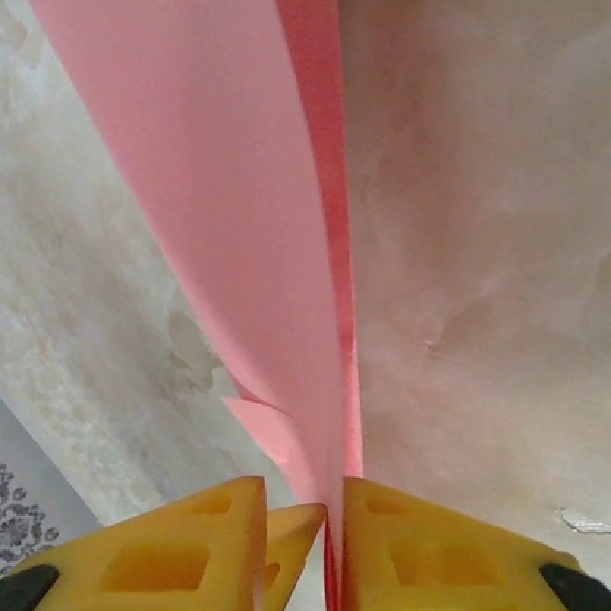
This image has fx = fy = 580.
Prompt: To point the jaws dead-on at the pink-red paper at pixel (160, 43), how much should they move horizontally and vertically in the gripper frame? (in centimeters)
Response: 2.8 cm left and 6.6 cm up

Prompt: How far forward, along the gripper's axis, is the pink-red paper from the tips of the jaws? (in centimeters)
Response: about 5.9 cm

